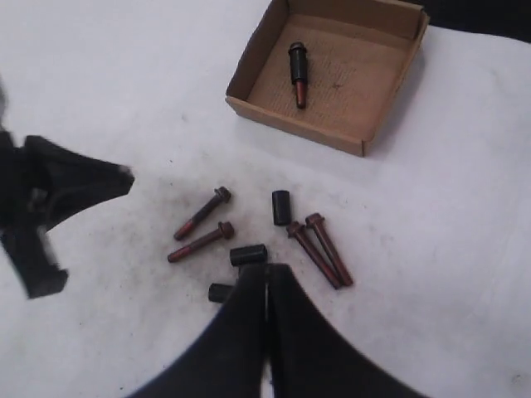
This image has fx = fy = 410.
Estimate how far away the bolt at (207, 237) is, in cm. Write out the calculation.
Real span: about 7.4 cm
Opposite edges: (169, 255), (232, 227)
Apparent span = sqrt((232 - 169)^2 + (255 - 227)^2) = 69 px
Distance = focal length * real span / apparent span = 410 * 7.4 / 69 = 44.0 cm
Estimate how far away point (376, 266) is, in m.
0.39
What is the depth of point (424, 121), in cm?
42.3
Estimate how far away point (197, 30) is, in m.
0.53
